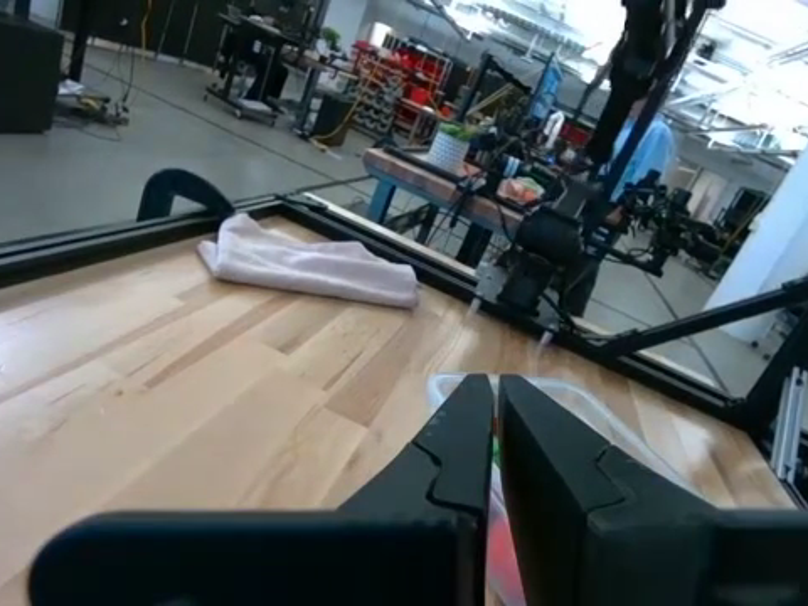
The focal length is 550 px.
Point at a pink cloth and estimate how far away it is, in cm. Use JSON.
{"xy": [307, 266], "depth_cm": 62.0}
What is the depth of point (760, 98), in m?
4.682
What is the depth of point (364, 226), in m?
0.844
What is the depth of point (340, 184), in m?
4.540
